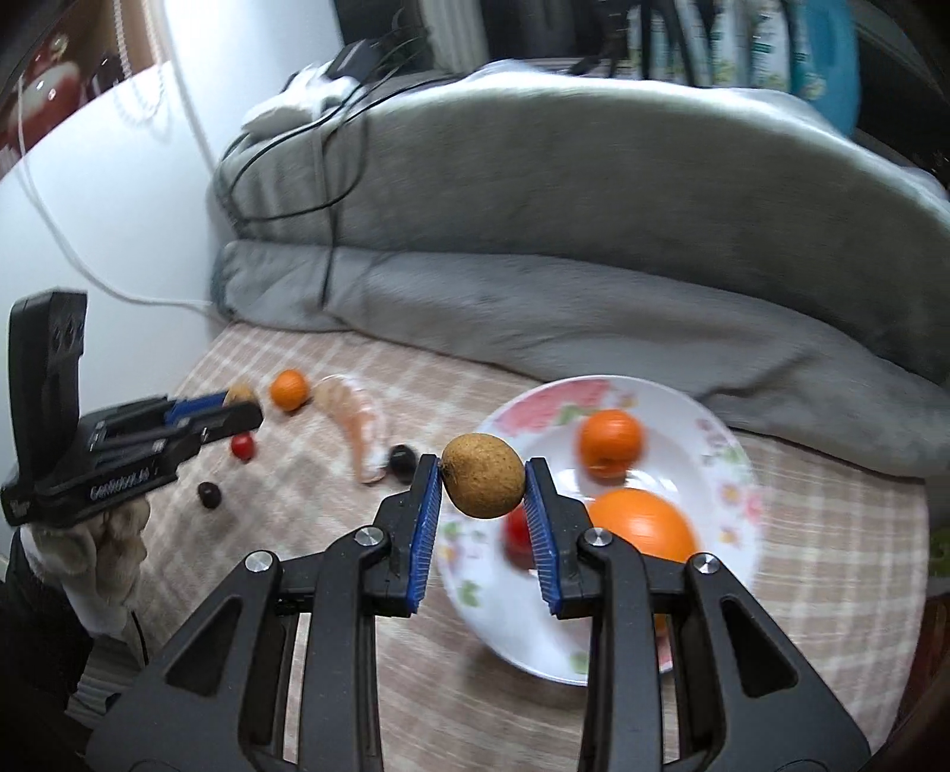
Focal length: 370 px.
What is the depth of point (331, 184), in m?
0.288
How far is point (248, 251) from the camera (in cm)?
38.4
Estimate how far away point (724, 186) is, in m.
0.157
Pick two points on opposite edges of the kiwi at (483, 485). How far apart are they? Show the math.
Physical size ≈ 2.8 cm
Opposite edges: (483, 434), (483, 518)
Size in pixels = 518 - 434 = 84 px
